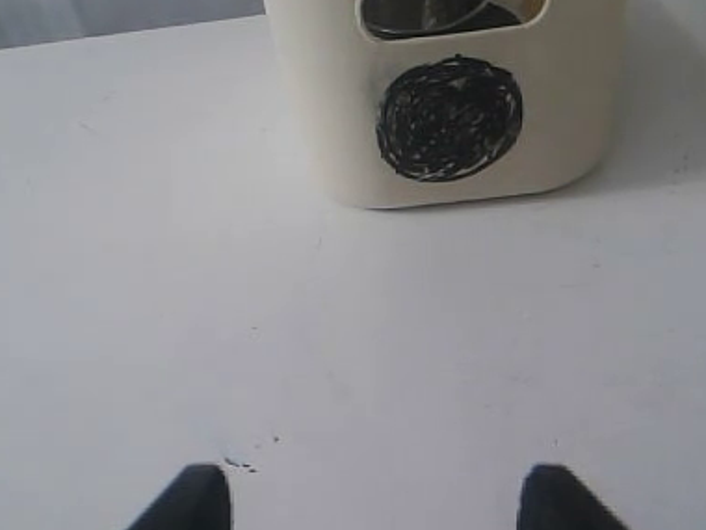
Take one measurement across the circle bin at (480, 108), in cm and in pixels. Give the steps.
Physical span ≈ 15.5 cm
Opposite edges: (275, 44), (621, 44)
Span in pixels = 621 - 275 = 346 px
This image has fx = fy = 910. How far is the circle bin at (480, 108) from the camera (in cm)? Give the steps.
Distance from the camera = focal length × physical span / span in pixels = 910 × 15.5 / 346 = 40.8 cm
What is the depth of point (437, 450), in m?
0.326
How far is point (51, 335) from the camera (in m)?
0.404
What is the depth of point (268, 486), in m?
0.321
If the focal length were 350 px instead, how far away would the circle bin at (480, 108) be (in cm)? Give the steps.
Distance from the camera = focal length × physical span / span in pixels = 350 × 15.5 / 346 = 15.7 cm
